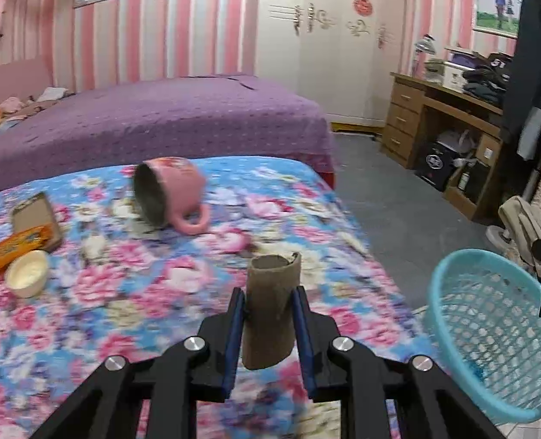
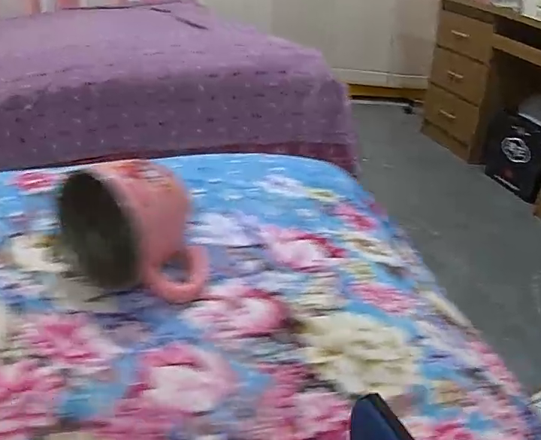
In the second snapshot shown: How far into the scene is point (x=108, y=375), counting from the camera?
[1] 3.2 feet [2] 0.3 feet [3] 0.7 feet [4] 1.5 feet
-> [3] 0.7 feet
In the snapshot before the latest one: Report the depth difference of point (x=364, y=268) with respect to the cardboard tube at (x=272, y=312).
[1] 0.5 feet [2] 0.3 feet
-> [1] 0.5 feet
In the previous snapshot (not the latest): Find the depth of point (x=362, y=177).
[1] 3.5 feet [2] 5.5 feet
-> [2] 5.5 feet
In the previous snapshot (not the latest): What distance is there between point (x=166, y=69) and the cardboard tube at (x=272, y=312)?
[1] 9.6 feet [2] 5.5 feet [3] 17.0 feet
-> [1] 9.6 feet
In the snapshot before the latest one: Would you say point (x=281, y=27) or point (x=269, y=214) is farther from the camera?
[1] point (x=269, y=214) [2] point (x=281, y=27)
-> [2] point (x=281, y=27)
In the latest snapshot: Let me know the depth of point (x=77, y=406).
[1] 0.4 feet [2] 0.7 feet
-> [2] 0.7 feet
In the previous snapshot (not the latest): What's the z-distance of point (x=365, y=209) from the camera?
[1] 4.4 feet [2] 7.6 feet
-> [1] 4.4 feet
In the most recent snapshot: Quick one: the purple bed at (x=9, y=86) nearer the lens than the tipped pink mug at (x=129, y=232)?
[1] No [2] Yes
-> [1] No
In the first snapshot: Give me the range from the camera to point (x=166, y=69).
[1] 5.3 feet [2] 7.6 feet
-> [2] 7.6 feet
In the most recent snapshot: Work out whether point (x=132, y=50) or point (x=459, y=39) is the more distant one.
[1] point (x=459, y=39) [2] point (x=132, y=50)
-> [1] point (x=459, y=39)
